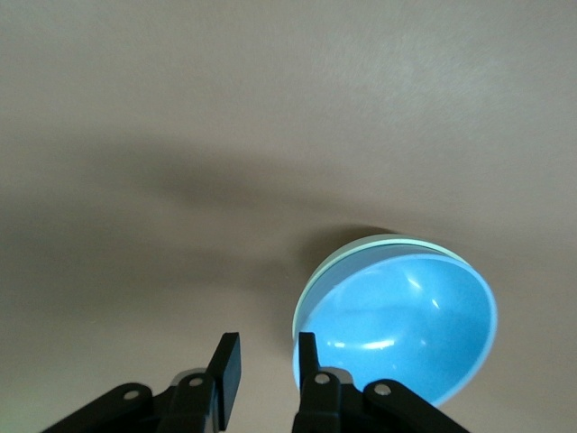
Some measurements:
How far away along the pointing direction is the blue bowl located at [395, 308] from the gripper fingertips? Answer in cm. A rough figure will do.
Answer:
approx. 10 cm
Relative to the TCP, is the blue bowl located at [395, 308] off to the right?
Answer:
yes
